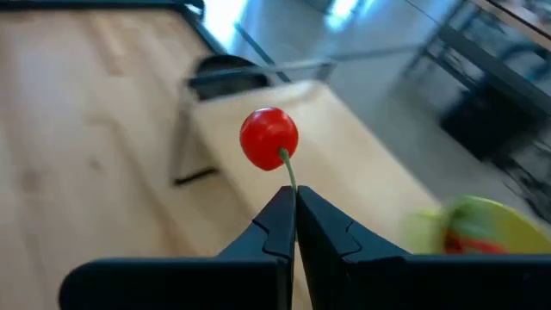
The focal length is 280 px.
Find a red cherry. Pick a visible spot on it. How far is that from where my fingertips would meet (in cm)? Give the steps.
Where the fingertips would meet: at (301, 200), depth ≈ 10.9 cm
Red cherry: at (269, 134), depth ≈ 11.1 cm
Forward = object depth − fingertip depth = 11.1 − 10.9 = 0.2 cm
Right of the fingertips ≈ -1.3 cm
Down from the fingertips ≈ -2.6 cm
Distance = √(forward² + right² + down²) = √(0.2² + (-1.3)² + (-2.6)²) = 2.9 cm
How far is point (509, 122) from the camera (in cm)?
206.5
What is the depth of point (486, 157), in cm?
225.2
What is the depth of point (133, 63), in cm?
50.2
